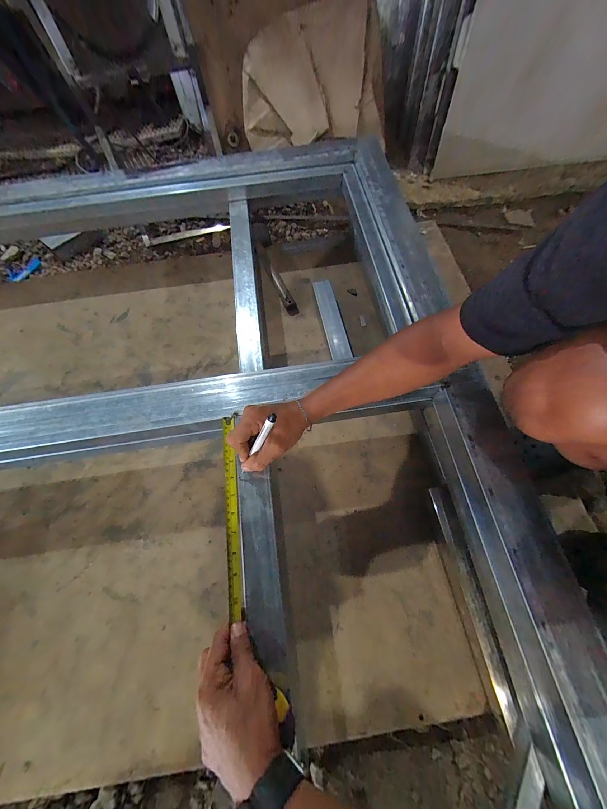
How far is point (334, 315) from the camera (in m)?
0.681
